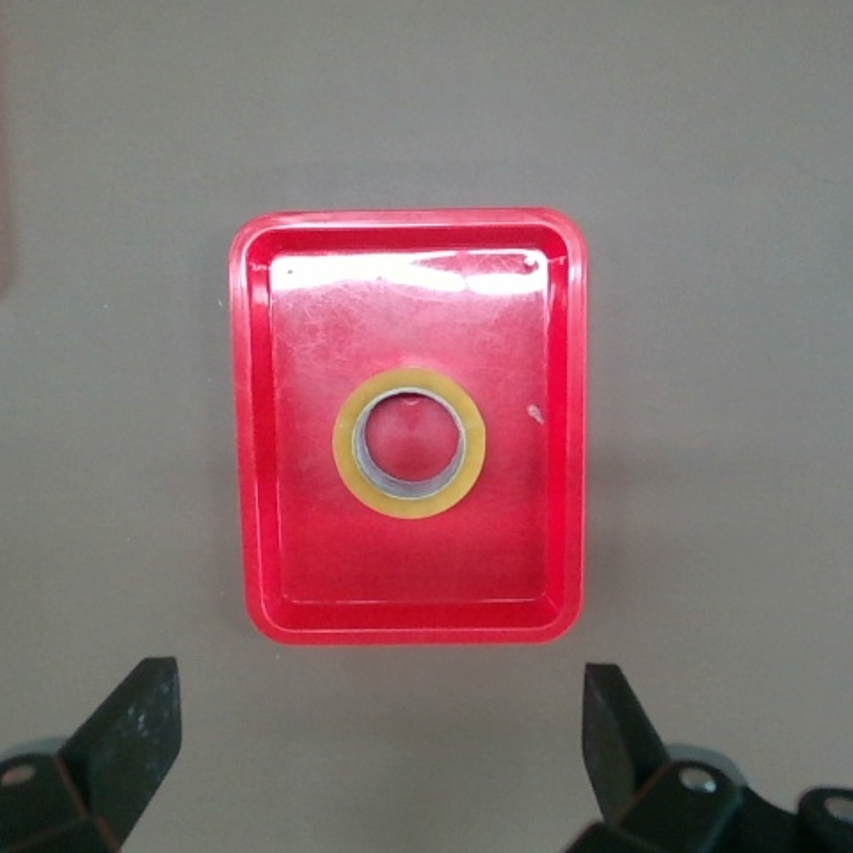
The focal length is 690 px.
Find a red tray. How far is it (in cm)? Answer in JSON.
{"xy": [446, 315], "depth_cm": 54.0}
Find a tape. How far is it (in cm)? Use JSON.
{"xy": [402, 498], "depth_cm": 50.7}
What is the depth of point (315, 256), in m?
0.535
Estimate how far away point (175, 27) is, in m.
0.518
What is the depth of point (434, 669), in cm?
57.7
